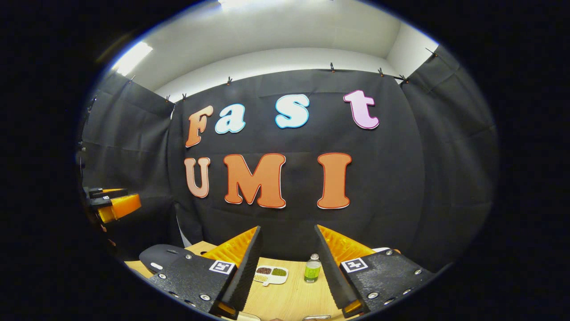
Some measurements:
Question: I need the actual distance from the small green bottle @ (312, 269) to point (401, 210), not the on-screen one. Give it in millimetres.
Answer: 616

Question: Point (250, 265) to point (287, 200), how far? Give it in millimetres.
Answer: 634

Question: Check the photo: how much farther is point (367, 138) than the small green bottle @ (312, 269)? Give it in millimetres.
Answer: 276

Question: Depth check: is point (368, 109) in front of point (250, 265) from the camera's point of view? Return a boolean.
Answer: False

